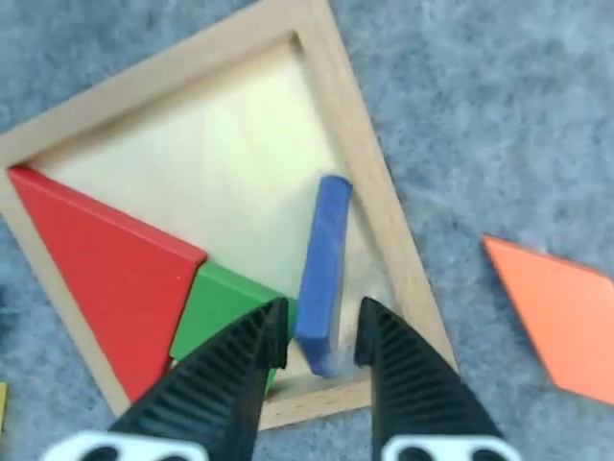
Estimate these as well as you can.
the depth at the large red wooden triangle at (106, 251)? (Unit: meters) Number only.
0.137
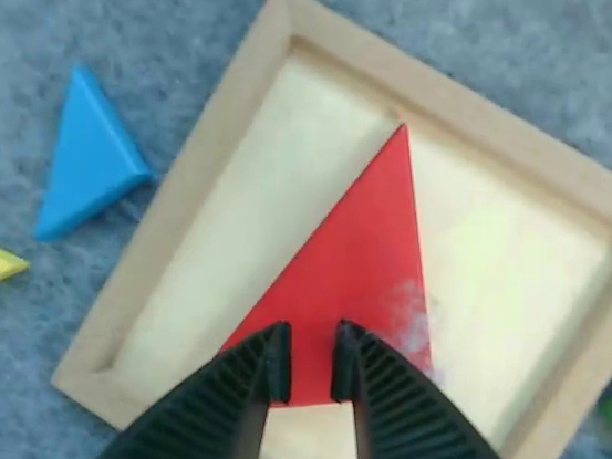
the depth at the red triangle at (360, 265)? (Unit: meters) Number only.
0.114
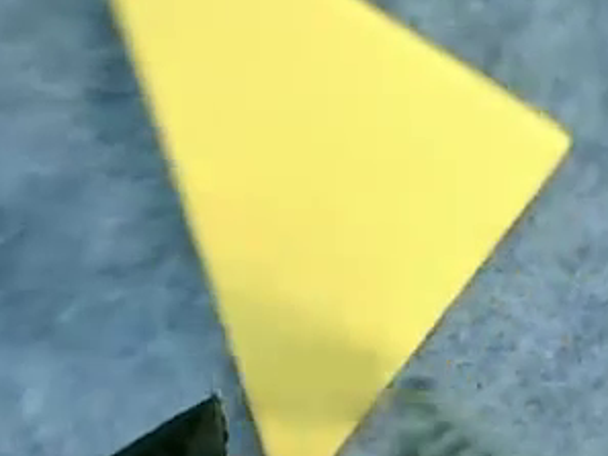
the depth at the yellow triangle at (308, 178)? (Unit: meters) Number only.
0.117
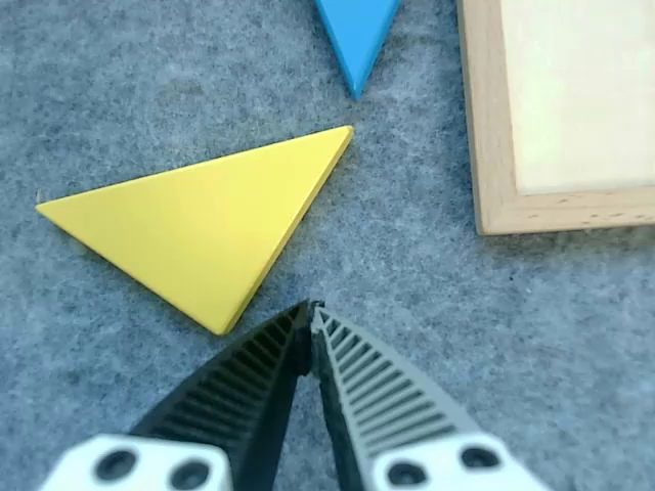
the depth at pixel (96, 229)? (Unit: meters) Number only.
0.128
